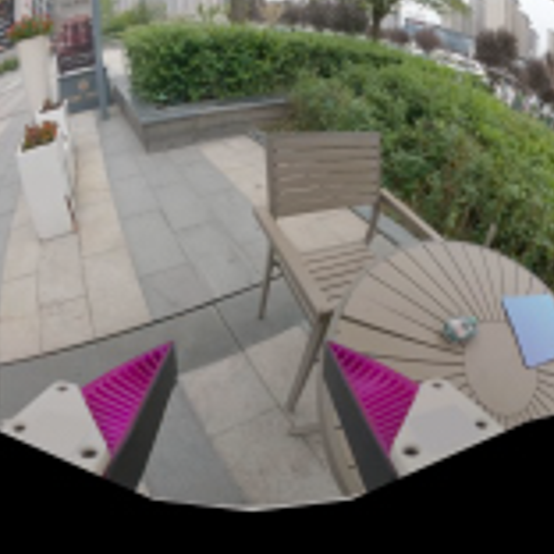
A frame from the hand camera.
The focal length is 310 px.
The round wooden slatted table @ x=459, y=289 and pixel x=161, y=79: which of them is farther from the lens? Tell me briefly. I'd go with pixel x=161, y=79.
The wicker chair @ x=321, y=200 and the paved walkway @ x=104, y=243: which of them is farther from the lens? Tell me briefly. I'd go with the paved walkway.
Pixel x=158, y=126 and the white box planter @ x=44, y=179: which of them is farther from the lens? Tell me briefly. I'd go with pixel x=158, y=126.
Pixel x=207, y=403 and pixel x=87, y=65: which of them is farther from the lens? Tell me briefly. I'd go with pixel x=87, y=65.
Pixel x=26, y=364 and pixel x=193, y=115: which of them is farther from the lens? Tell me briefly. I'd go with pixel x=193, y=115.
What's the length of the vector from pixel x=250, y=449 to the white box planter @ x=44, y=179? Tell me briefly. My estimate is 1.85 m.
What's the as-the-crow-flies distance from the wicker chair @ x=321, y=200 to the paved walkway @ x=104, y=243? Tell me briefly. approx 1.39 m
